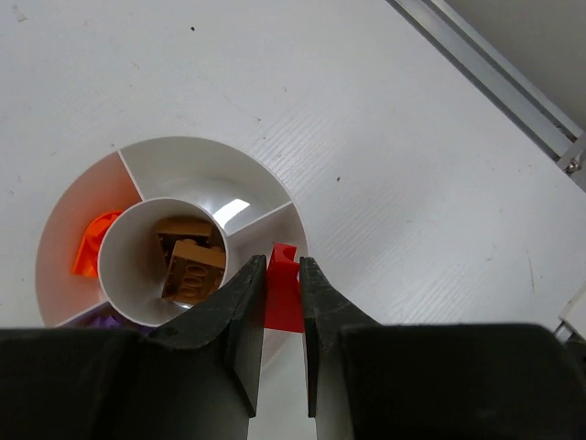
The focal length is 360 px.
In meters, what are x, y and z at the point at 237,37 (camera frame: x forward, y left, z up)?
(0.325, 0.053, 0.171)

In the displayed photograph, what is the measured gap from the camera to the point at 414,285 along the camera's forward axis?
0.301 metres

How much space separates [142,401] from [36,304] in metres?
0.288

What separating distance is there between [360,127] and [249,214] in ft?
0.416

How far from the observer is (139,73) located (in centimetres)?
31.0

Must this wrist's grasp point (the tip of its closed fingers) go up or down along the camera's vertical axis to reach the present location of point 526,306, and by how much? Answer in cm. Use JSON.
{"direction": "down", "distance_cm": 5.4}

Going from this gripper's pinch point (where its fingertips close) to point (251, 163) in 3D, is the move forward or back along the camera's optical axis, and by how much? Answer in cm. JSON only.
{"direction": "forward", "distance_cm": 6.6}

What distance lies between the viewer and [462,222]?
314 millimetres

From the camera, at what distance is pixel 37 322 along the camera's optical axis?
0.269 m

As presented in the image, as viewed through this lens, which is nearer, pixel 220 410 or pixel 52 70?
pixel 220 410

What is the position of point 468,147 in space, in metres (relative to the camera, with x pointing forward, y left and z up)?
(0.327, -0.159, 0.072)

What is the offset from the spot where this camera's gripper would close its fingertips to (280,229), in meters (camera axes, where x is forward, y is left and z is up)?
(0.079, 0.004, 0.013)

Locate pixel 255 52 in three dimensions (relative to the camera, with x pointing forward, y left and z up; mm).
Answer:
(324, 37, 156)

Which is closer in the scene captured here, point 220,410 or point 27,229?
point 220,410

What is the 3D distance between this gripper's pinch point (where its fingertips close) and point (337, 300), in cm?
5.7

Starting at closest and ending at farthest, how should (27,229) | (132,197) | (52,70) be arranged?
(132,197)
(27,229)
(52,70)

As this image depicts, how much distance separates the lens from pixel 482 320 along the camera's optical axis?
0.987ft

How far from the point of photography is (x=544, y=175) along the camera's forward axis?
329 millimetres

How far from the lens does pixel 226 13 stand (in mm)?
328

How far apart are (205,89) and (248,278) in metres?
0.246

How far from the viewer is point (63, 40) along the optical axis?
0.309 metres

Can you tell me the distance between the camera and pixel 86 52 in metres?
0.309

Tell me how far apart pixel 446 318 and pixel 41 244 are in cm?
29.2

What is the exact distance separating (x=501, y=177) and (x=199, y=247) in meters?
0.278

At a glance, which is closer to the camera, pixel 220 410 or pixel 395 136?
pixel 220 410

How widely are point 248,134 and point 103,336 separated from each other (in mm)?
286

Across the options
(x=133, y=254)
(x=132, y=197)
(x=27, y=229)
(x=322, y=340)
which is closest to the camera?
(x=322, y=340)
